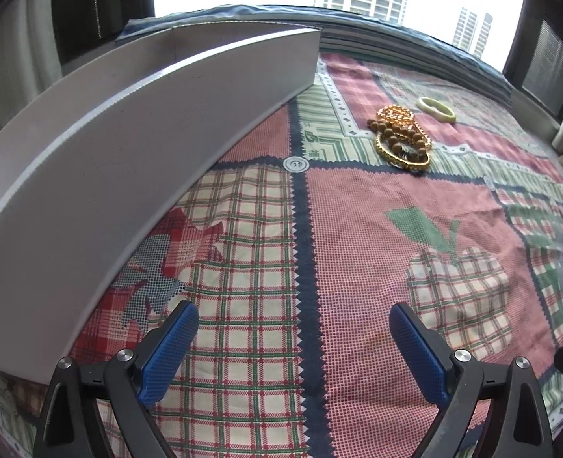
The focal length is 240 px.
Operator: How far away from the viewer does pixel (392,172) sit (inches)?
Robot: about 8.1 inches
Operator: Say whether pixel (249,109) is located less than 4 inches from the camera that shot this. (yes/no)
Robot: no
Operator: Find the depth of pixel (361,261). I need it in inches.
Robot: about 5.9 inches
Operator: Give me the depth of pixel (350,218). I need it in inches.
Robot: about 6.7 inches
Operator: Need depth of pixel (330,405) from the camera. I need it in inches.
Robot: about 3.8 inches
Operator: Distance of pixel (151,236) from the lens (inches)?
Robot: about 6.0 inches
